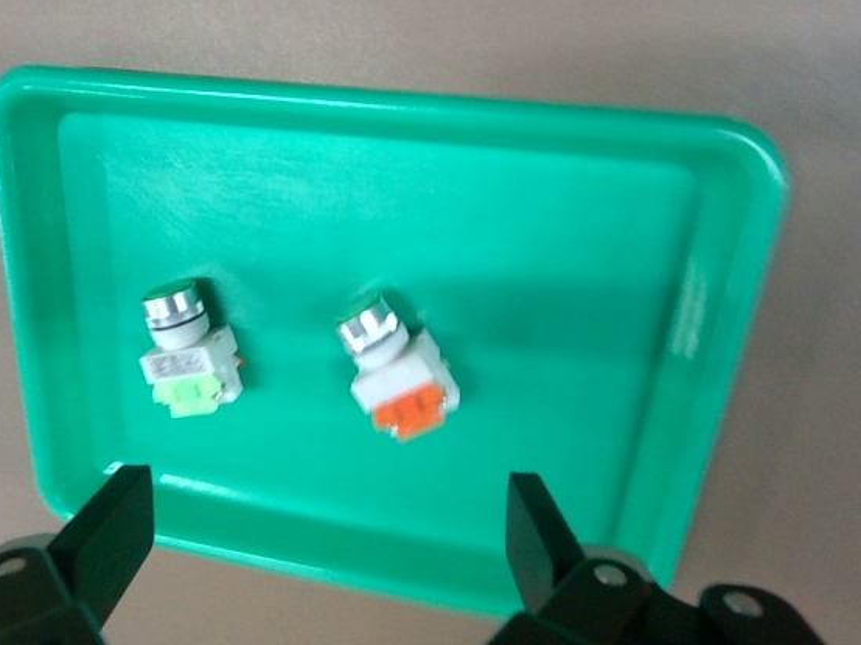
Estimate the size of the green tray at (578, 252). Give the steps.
True span ≈ 33.5 cm
Opposite edges: (14, 318), (733, 375)
Span in pixels = sqrt((733 - 14)^2 + (375 - 318)^2) = 721 px
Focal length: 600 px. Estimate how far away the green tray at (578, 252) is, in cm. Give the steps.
Distance from the camera = focal length * true span / span in pixels = 600 * 33.5 / 721 = 27.9 cm
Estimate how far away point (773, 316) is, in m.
0.26
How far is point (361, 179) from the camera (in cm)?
27.1
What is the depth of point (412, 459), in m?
0.31
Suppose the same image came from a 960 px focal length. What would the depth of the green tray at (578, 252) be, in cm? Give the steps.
Distance from the camera = focal length * true span / span in pixels = 960 * 33.5 / 721 = 44.6 cm
